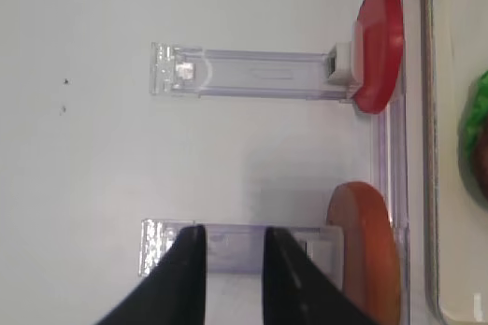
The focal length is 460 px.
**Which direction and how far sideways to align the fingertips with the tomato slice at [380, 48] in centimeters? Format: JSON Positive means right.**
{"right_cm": 9}

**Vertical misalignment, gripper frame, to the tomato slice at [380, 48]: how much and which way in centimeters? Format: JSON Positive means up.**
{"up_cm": 2}

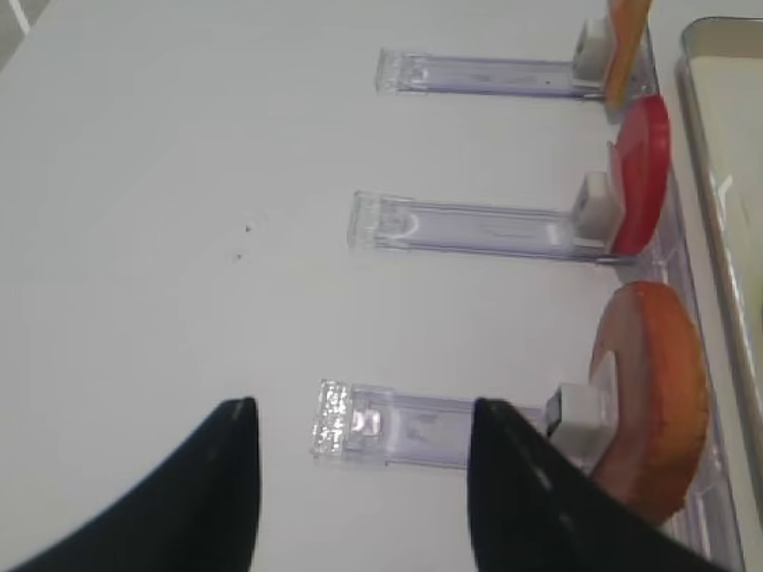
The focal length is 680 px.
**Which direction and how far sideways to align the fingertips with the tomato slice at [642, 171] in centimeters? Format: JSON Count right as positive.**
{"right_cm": 14}

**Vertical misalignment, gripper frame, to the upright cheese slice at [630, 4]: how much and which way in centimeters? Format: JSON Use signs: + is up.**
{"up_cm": 7}

